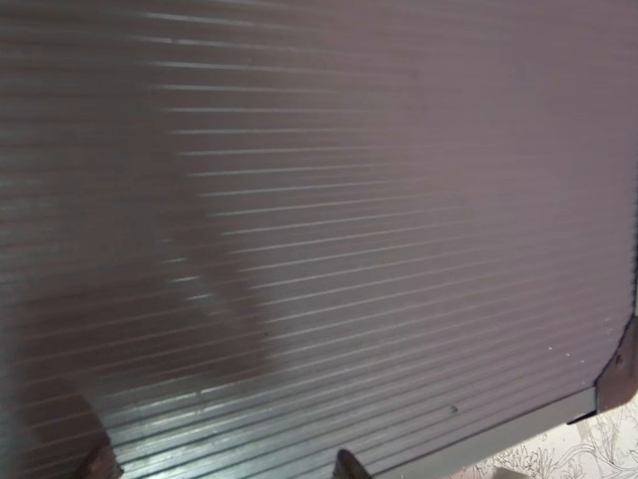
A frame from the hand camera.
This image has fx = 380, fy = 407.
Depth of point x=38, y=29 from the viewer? 0.072 metres
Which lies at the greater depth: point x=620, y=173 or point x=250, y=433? point x=620, y=173
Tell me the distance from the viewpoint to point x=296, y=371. 0.118 metres
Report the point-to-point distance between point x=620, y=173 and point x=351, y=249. 0.140 metres
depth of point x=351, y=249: 0.125 metres
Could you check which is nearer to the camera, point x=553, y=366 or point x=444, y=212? point x=444, y=212
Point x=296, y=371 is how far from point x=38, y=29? 0.106 metres
